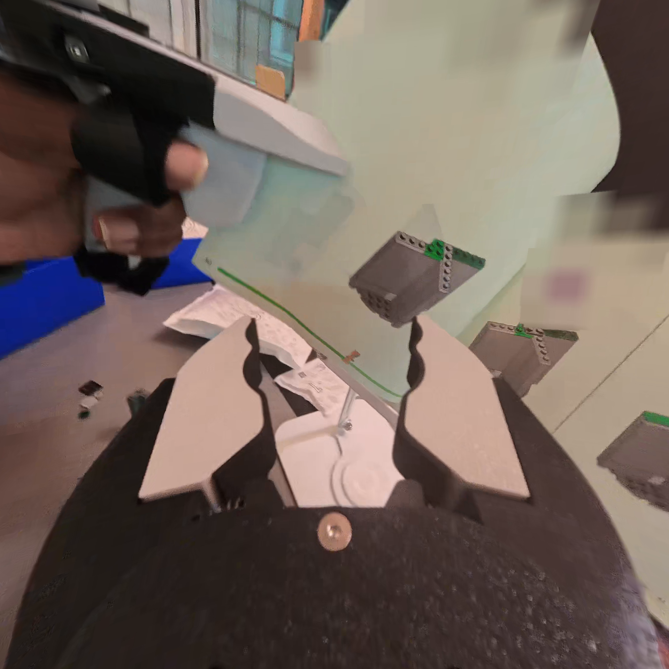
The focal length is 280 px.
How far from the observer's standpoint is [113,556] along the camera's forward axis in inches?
1.95

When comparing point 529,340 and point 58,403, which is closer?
point 529,340

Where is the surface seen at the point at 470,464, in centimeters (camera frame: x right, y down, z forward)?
(3.1, 3.0, 6.4)

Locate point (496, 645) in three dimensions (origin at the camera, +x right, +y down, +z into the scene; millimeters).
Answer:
(22, 42, 38)

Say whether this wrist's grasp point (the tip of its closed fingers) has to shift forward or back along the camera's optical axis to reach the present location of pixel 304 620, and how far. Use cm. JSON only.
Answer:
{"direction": "back", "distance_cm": 10.4}

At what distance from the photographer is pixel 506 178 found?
13.9 cm

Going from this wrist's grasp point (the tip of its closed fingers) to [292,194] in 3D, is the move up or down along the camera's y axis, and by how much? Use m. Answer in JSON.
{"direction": "up", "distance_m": 0.057}

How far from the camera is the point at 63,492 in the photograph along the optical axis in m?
0.269

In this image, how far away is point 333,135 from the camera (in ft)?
0.403

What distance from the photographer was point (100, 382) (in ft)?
1.182

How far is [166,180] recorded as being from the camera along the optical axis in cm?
10.5

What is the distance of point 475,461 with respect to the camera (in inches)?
2.56

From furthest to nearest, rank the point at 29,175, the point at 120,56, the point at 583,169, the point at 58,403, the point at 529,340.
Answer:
the point at 58,403 > the point at 529,340 > the point at 583,169 > the point at 29,175 > the point at 120,56

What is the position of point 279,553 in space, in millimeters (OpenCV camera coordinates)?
(-9, 36, 47)

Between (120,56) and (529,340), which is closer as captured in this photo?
(120,56)

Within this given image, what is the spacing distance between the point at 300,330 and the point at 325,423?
0.232 metres

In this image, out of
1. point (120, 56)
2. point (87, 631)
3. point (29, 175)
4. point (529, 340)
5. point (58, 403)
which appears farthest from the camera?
point (58, 403)

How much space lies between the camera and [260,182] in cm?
12.8

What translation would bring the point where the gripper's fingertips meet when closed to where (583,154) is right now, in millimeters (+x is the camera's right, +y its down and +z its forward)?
(130, -85, 2)

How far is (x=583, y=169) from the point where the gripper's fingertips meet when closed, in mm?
155

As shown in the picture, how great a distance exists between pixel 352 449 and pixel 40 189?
0.362 metres

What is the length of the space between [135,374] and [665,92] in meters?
0.543

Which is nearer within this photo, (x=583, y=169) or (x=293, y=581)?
(x=293, y=581)

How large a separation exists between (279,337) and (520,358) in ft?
1.169

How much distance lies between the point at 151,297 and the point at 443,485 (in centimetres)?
57.0

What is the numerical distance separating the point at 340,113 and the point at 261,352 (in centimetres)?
39.0

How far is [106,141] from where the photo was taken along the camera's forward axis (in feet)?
0.304
